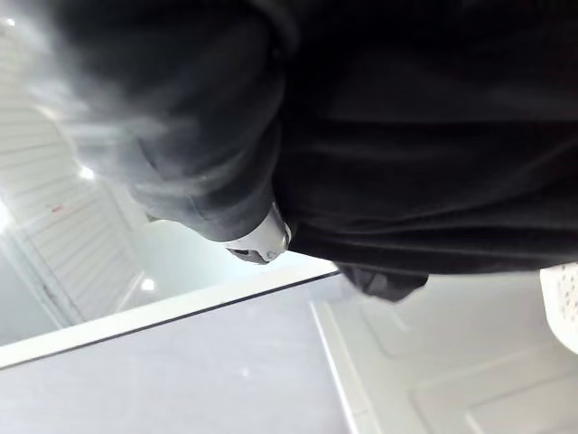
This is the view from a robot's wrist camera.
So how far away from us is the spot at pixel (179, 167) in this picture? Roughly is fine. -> The z-distance from the camera to the spot at pixel (179, 167) is 3 inches.
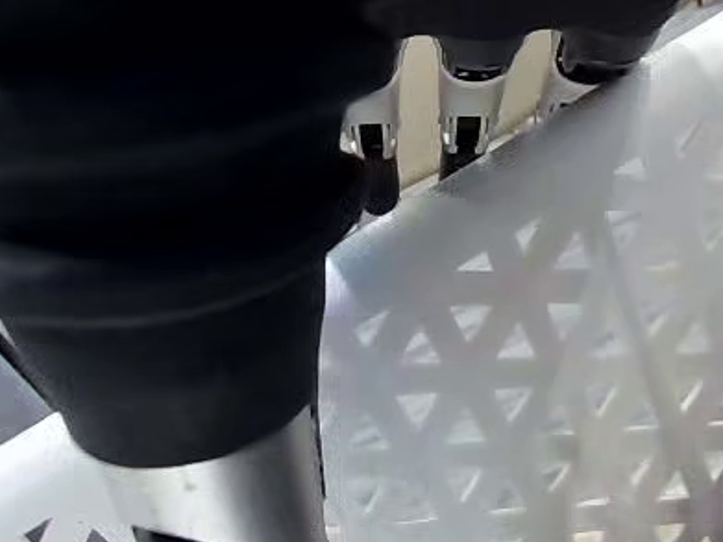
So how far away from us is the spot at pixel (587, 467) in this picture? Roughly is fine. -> The z-distance from the camera to the spot at pixel (587, 467) is 5 inches.
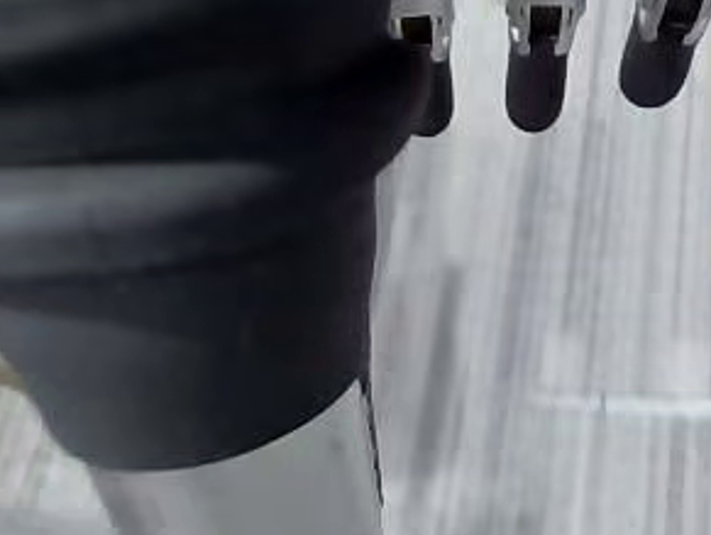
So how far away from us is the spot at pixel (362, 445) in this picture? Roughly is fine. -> The z-distance from the camera to the spot at pixel (362, 445) is 3 inches.
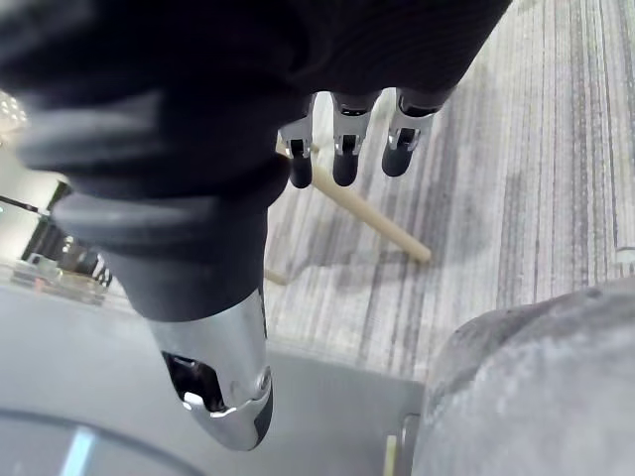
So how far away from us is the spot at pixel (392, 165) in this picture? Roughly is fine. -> The z-distance from the camera to the spot at pixel (392, 165) is 6 inches.
